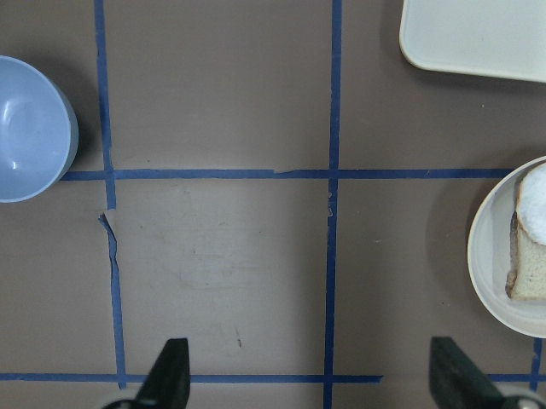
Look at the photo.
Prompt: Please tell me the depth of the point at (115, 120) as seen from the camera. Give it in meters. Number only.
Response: 0.417

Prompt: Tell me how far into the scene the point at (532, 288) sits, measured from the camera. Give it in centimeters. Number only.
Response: 42.3

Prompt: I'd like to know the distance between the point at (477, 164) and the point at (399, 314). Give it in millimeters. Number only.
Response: 185

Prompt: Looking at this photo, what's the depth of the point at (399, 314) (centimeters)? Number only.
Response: 44.8

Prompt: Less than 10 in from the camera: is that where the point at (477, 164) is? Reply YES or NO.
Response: NO

